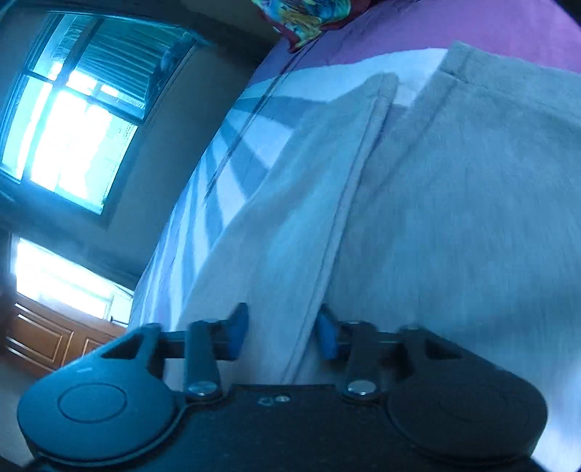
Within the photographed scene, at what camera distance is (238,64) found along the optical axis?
138.3cm

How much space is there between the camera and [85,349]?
1.834 metres

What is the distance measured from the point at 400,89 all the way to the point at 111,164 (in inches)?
82.57

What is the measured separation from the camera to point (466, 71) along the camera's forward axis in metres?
0.100

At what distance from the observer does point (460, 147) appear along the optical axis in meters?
0.089

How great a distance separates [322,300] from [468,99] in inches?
4.82

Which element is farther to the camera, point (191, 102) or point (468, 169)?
point (191, 102)

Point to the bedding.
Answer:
(472, 25)

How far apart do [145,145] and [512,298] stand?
188.0 centimetres

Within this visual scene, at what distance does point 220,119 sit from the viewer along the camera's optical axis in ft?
5.009

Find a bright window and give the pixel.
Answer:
[69, 120]

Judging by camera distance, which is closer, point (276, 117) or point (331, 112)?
point (331, 112)

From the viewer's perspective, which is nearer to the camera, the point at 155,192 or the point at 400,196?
the point at 400,196

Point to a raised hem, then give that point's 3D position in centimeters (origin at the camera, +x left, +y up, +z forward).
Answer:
(340,220), at (-2.5, 1.3, 12.7)

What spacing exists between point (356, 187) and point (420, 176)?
3.5 centimetres

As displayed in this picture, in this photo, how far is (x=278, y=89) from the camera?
16.29 inches

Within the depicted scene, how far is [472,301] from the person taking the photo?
0.243ft

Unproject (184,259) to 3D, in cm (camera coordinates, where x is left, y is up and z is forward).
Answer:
(18.0, -2.0, 44.7)

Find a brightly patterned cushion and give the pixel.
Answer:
(301, 14)

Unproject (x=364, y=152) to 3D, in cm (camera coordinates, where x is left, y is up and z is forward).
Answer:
(-4.0, 5.0, 13.2)

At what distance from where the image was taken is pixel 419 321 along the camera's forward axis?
84mm
